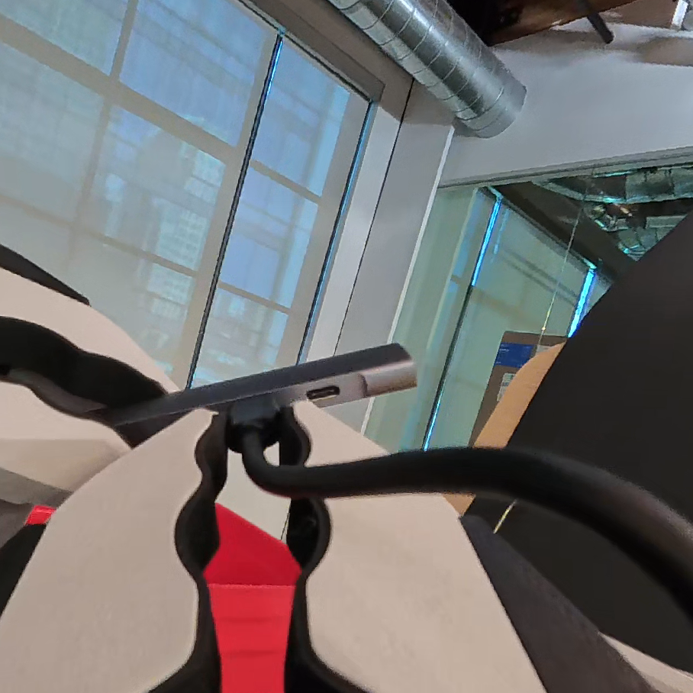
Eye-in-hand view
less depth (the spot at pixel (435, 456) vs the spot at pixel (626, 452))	the spot at pixel (435, 456)
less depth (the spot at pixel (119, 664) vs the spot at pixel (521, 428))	the spot at pixel (119, 664)
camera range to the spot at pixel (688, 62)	313.9 cm
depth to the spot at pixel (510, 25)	393.6 cm
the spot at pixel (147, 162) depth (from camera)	311.0 cm
